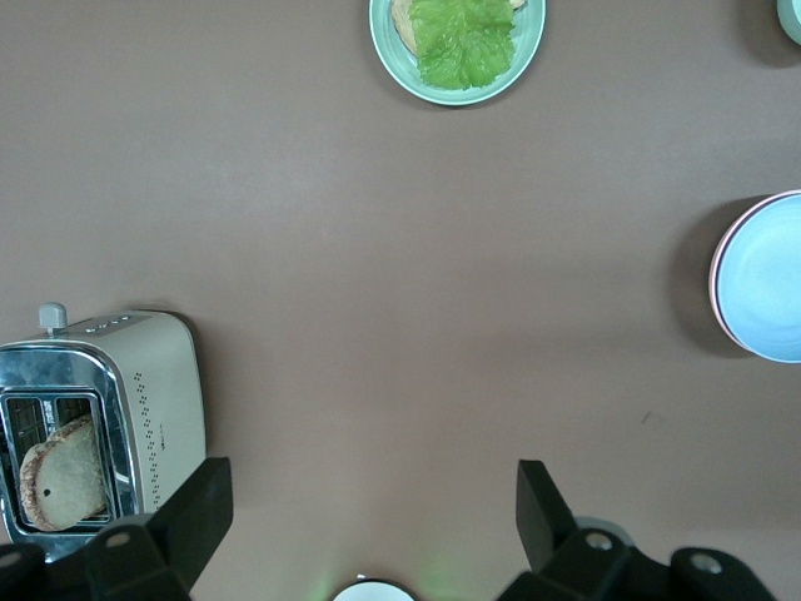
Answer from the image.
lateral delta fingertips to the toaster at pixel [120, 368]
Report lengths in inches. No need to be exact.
Left by 11 inches.
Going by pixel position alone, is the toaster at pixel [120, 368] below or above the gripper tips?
Above.
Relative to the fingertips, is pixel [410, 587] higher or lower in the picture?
Lower.
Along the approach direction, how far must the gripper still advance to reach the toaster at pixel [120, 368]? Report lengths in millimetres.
320 millimetres.
